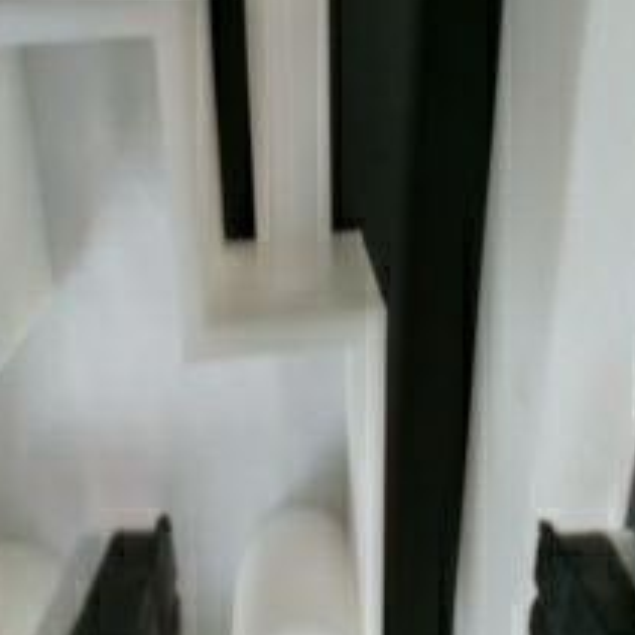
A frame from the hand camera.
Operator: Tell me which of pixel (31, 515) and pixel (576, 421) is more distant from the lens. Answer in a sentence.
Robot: The more distant is pixel (31, 515).
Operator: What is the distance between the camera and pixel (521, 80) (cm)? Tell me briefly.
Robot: Roughly 9.6 centimetres from the viewpoint.
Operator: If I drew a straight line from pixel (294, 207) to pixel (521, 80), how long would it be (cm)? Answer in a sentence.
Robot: I get 4.8 centimetres.
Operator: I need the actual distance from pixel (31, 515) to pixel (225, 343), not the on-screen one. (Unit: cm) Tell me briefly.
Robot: 6.4 centimetres
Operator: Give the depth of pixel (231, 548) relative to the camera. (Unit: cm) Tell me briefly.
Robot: Estimated at 12.0 centimetres.
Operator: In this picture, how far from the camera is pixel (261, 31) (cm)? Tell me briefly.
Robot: 8.2 centimetres or so.
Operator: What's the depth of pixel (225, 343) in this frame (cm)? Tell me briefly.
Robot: Somewhere near 8.3 centimetres.
